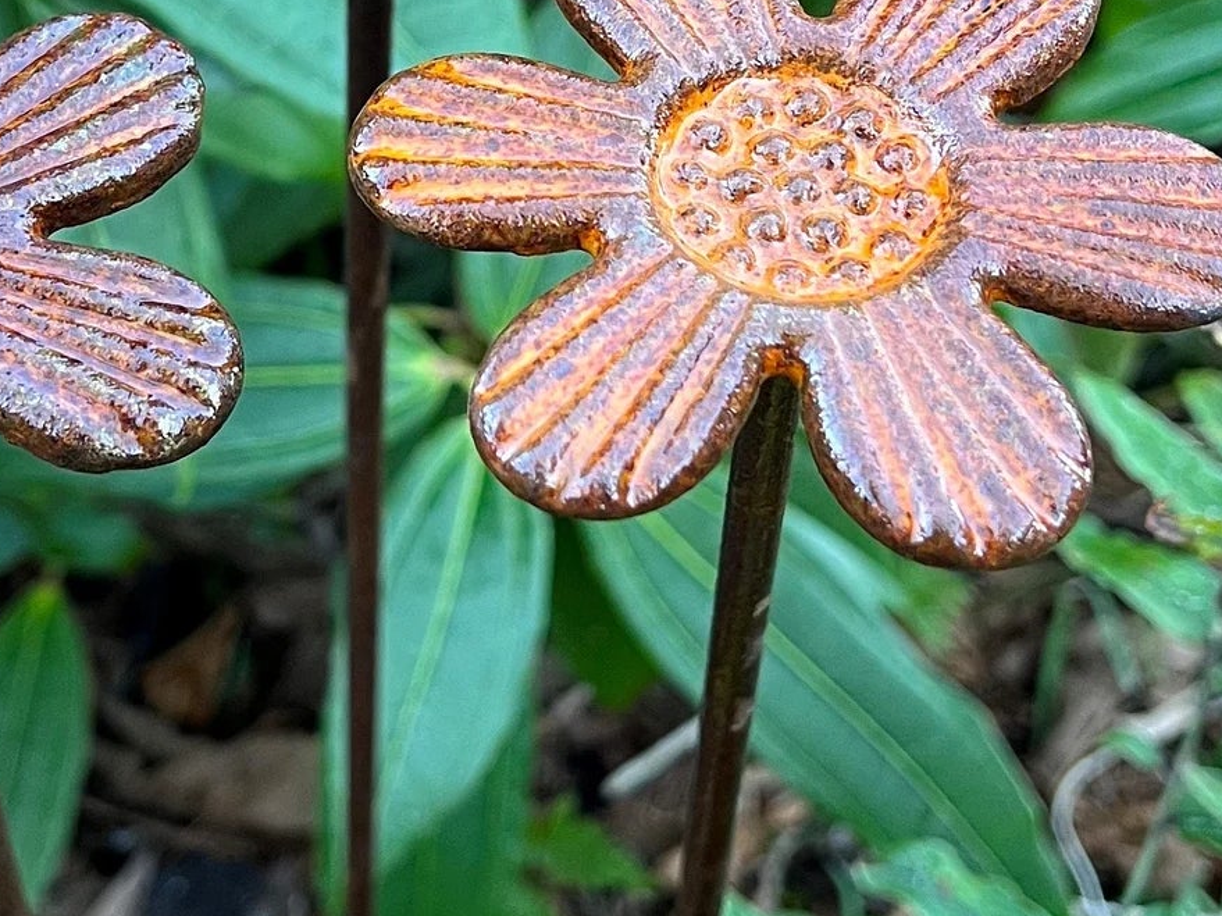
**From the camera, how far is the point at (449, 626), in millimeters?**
That's 596 mm.

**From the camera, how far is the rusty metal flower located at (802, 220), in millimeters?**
That's 320 mm.

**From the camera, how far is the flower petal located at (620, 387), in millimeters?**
That's 307 mm.

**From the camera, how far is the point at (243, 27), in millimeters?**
That's 512 mm.

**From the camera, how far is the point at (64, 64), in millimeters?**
That's 342 mm.

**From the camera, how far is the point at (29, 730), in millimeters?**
That's 683 mm.

